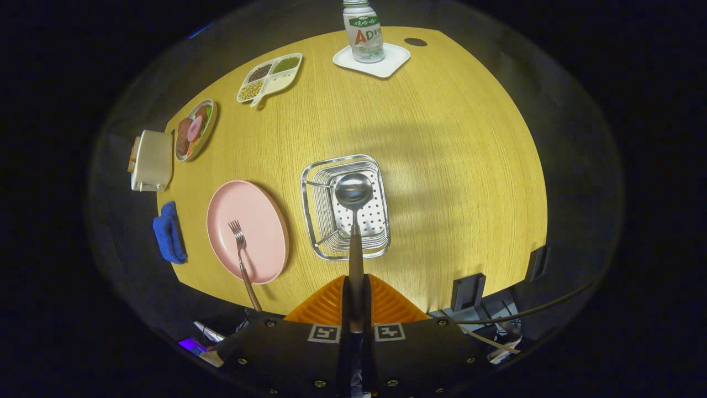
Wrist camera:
Taking depth into account, what's the distance between the pink plate at (265, 210) and the surface at (425, 142)? 281 mm
Estimate the camera's range to the pink plate at (265, 210). 268 mm
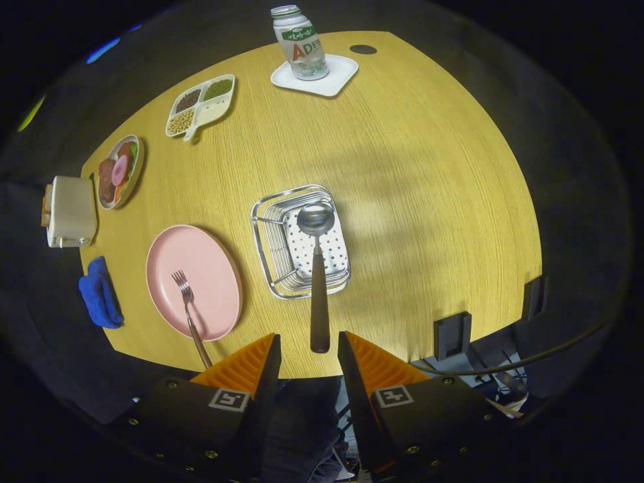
Taking depth into account, what's the distance between the pink plate at (210, 261) and the fork at (188, 310)? 116 mm
Estimate the camera's range to the pink plate at (210, 261). 290 mm
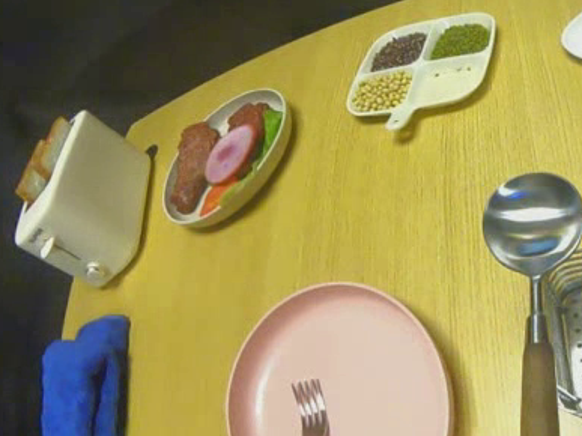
Taking depth into account, what's the distance between the plate at (369, 367) and the surface at (292, 229)? 184 mm
Estimate the camera's range to the plate at (369, 367). 340 mm
